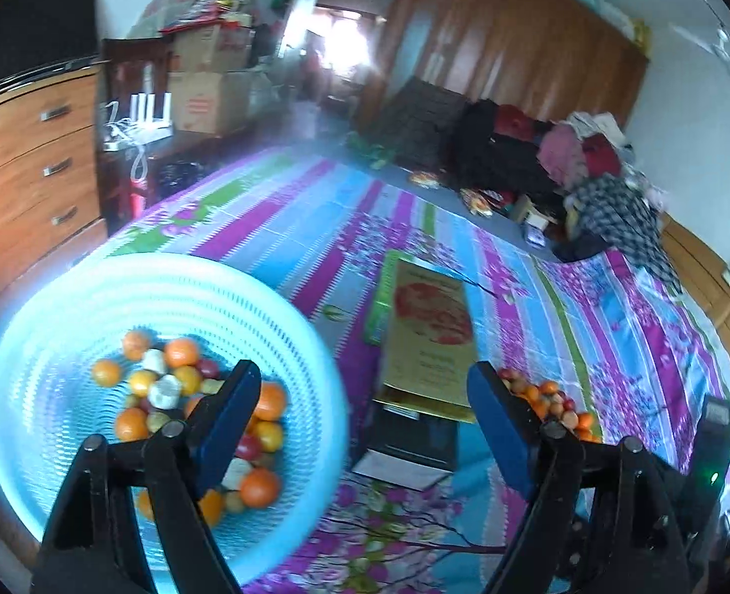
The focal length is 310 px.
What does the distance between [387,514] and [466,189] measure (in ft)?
4.09

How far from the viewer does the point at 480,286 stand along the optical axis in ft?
2.44

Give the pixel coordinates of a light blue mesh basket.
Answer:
(63, 321)

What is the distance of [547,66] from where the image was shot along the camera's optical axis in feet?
4.56

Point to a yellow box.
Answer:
[429, 331]

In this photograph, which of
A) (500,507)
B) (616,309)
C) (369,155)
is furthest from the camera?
(369,155)

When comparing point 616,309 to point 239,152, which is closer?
point 616,309

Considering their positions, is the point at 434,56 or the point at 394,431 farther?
the point at 434,56

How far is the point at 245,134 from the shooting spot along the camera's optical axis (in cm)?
159.1

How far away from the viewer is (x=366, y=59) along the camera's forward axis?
174.2 cm

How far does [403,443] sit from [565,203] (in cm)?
155.8

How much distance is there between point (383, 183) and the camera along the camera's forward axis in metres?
1.04

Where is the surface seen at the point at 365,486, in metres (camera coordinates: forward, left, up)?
(0.292, -0.002, -0.207)

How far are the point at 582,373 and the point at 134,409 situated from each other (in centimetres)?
87.2

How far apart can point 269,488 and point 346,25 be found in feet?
8.34

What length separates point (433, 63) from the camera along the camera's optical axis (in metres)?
1.60

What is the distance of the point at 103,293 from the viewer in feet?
0.85

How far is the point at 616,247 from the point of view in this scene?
943 mm

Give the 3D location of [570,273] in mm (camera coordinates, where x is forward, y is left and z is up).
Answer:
(1062, -847, 90)
